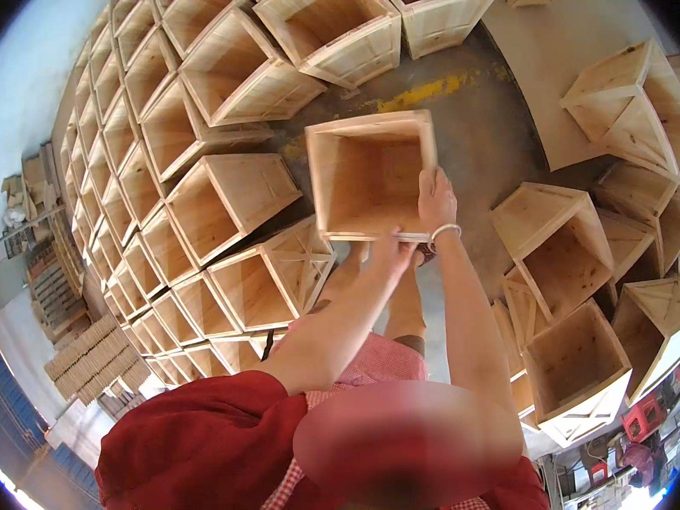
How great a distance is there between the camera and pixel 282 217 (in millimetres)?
1030

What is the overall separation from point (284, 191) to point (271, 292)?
0.372 meters

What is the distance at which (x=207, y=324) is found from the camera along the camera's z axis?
96.7cm

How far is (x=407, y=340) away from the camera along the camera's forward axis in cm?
58.5

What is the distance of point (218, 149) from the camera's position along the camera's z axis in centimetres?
69.8

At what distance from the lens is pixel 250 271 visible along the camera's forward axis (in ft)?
2.880

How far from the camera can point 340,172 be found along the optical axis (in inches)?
25.52

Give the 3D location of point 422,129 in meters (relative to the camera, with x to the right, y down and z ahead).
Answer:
(0.150, -0.228, 0.419)

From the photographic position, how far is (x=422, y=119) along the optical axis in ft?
1.336

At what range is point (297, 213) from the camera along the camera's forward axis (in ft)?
3.523

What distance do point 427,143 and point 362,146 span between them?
374 millimetres

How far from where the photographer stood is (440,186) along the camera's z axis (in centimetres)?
41.3

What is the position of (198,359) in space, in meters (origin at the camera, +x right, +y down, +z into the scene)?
(-0.673, 0.499, 1.047)

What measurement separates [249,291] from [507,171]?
106.7 centimetres

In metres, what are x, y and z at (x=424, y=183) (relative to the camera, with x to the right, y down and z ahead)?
(0.146, -0.124, 0.427)

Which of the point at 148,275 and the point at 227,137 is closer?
the point at 227,137

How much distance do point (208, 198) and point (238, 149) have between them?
0.668 feet

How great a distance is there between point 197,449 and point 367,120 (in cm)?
53.5

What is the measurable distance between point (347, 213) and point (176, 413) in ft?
1.865
